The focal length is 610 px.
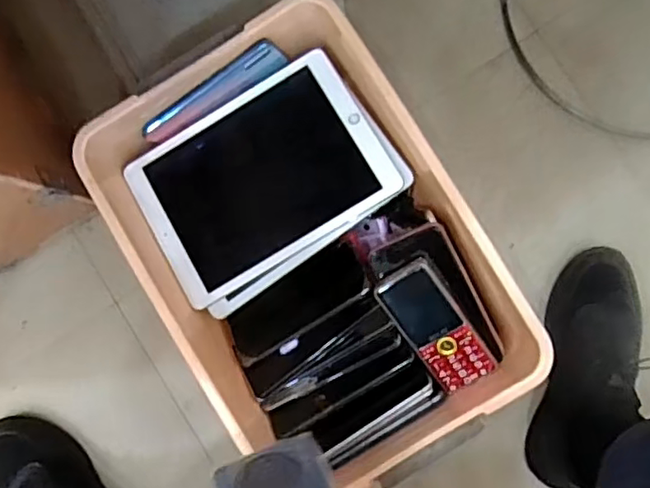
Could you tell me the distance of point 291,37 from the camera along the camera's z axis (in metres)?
0.61

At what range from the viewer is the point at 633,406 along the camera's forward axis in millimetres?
600

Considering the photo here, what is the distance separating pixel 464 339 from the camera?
56.6 cm

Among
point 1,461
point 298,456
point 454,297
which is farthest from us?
point 1,461

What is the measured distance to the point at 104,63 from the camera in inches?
29.39

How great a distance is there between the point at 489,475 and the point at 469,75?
484 mm

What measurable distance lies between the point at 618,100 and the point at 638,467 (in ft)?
1.39

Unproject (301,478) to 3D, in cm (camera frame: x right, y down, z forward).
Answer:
(-1.8, 17.8, 46.0)

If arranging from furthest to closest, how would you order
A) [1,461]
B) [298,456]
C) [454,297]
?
1. [1,461]
2. [454,297]
3. [298,456]

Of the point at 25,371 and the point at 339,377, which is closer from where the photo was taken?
the point at 339,377

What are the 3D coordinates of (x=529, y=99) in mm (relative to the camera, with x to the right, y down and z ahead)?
(241, -170, 716)

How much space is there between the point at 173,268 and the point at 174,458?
0.898 feet

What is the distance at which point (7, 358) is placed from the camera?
751mm

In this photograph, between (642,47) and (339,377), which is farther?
(642,47)

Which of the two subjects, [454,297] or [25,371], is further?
[25,371]

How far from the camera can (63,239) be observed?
0.74 metres

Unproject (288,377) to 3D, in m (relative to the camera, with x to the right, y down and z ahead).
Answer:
(-0.036, 0.133, 0.606)

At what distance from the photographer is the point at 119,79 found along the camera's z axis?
29.14 inches

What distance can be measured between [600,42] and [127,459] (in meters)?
0.76

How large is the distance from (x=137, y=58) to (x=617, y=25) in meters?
0.58

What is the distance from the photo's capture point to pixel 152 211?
0.61 m

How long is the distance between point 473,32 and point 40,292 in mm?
613

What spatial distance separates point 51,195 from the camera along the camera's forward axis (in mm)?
611
